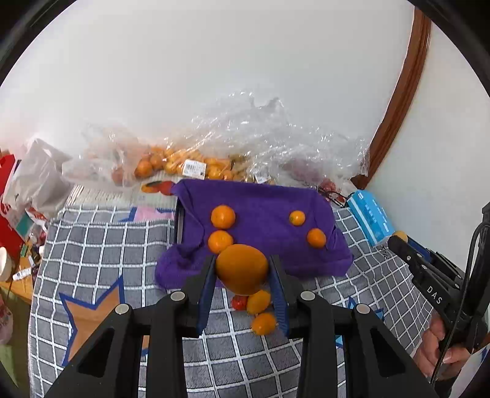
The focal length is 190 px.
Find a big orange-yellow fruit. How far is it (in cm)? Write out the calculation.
Position in the image: (242, 267)
Opposite edges: (219, 254), (263, 282)
Apparent size = √((263 − 219)² + (282 − 254)²) = 52 px
True size ≈ 3.2 cm
Depth = focal length × true size / apparent size = 190 × 3.2 / 52 = 11.7 cm
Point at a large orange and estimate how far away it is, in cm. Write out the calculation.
Position in the image: (222, 214)
Opposite edges: (211, 217), (235, 217)
Apparent size = 235 − 211 = 24 px
True size ≈ 4.2 cm
Depth = focal length × true size / apparent size = 190 × 4.2 / 24 = 33.2 cm
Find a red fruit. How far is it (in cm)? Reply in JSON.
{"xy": [239, 302], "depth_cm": 24.7}
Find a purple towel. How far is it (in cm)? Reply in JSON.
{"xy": [262, 209], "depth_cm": 40.5}
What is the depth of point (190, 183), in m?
0.369
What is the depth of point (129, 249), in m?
0.273
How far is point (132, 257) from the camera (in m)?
0.265
